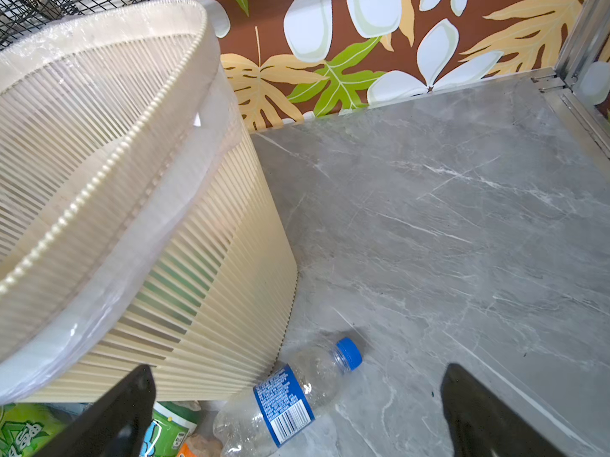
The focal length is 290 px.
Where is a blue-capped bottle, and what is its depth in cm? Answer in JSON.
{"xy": [271, 410], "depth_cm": 26.5}
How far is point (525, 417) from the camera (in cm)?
26.4
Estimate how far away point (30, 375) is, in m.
0.112
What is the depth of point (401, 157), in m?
0.461
